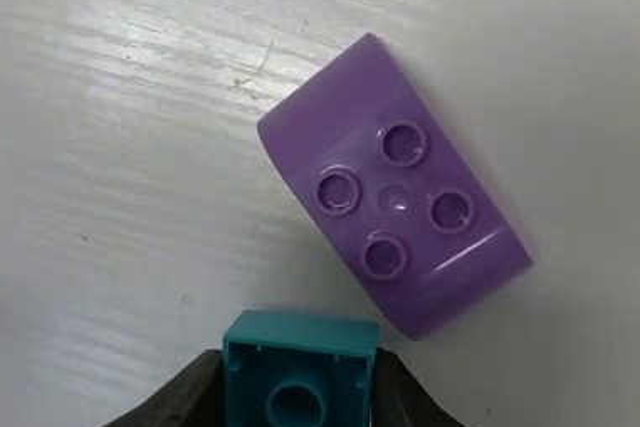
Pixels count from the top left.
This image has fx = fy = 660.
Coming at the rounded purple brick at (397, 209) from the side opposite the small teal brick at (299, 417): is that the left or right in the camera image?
Right.
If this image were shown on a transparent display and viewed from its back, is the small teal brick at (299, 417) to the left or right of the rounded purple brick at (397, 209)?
Right.
